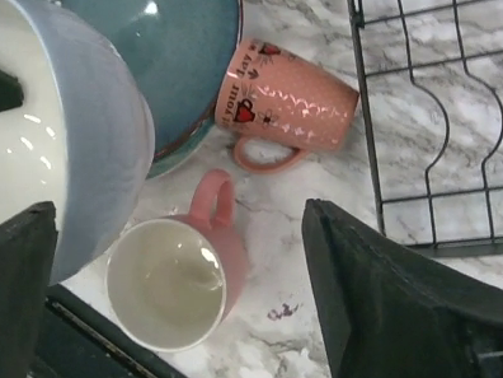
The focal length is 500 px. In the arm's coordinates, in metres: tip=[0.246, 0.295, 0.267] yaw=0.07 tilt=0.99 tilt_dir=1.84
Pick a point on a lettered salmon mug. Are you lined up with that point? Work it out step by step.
Lettered salmon mug: at (280, 98)
Spot straight below the gripper: (294, 197)
Gap right in the picture: about 0.002 m
Gap up in the picture: about 0.067 m
Picture right, in the arm's axes = (cos(yaw), sin(yaw)) = (cos(0.07), sin(0.07)) = (0.998, 0.070)
Picture up, in the arm's axes = (-sin(yaw), cos(yaw)) = (-0.070, 0.998)
Move = gap right * picture right + gap up * picture up = 0.002 * (0.998, 0.070) + 0.067 * (-0.070, 0.998) = (-0.003, 0.067) m
New position = tip + move = (0.246, 0.295) + (-0.003, 0.067) = (0.243, 0.362) m
Length of the move = sqrt((-0.003)^2 + 0.067^2) = 0.067 m
Lined up (within 0.02 m)? 0.067 >= 0.02, so no
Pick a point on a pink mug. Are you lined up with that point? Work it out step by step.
Pink mug: at (178, 266)
Spot straight below the gripper: (294, 197)
Gap right in the picture: about -0.095 m
Gap up in the picture: about -0.054 m
Picture right, in the arm's axes = (cos(yaw), sin(yaw)) = (cos(0.07), sin(0.07)) = (0.998, 0.070)
Picture up, in the arm's axes = (-sin(yaw), cos(yaw)) = (-0.070, 0.998)
Move = gap right * picture right + gap up * picture up = -0.095 * (0.998, 0.070) + (-0.054) * (-0.070, 0.998) = (-0.091, -0.061) m
New position = tip + move = (0.246, 0.295) + (-0.091, -0.061) = (0.155, 0.234) m
Length of the move = sqrt((-0.091)^2 + (-0.061)^2) = 0.110 m
Lined up (within 0.02 m)? 0.110 >= 0.02, so no
